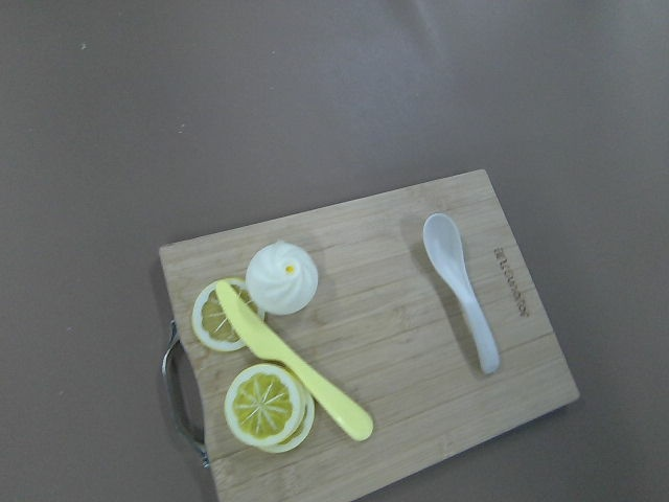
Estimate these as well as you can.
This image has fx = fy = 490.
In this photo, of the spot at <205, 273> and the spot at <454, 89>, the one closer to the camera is the spot at <205, 273>.
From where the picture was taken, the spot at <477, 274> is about 47 cm away.
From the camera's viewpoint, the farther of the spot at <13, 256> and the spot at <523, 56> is the spot at <523, 56>.
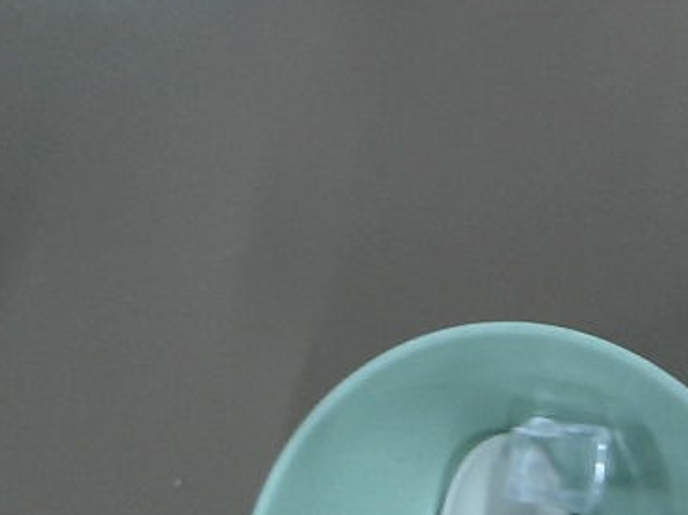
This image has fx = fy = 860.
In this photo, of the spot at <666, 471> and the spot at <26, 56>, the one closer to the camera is the spot at <666, 471>.
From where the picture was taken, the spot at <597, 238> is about 26 cm away.
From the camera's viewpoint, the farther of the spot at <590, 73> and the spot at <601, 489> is the spot at <590, 73>.
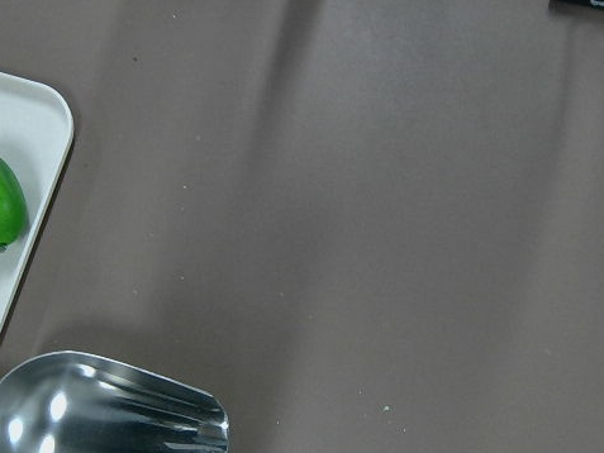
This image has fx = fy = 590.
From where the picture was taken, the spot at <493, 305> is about 39 cm away.
